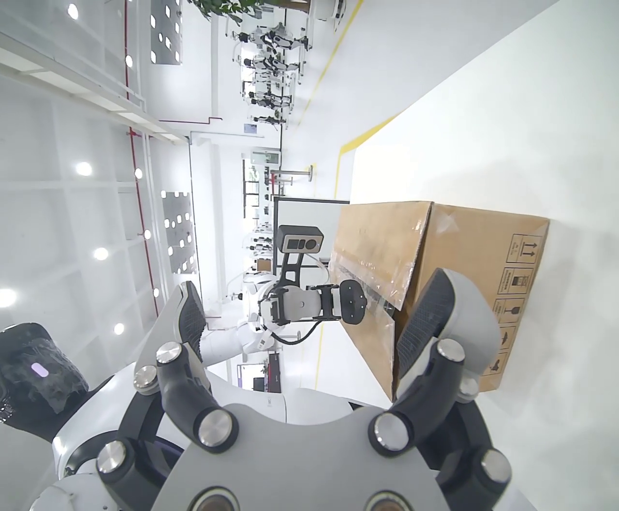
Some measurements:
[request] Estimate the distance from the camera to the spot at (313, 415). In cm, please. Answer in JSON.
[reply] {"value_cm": 54.7}
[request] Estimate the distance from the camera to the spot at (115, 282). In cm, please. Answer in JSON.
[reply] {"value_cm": 439.8}
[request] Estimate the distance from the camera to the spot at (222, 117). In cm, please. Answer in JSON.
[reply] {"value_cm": 515.7}
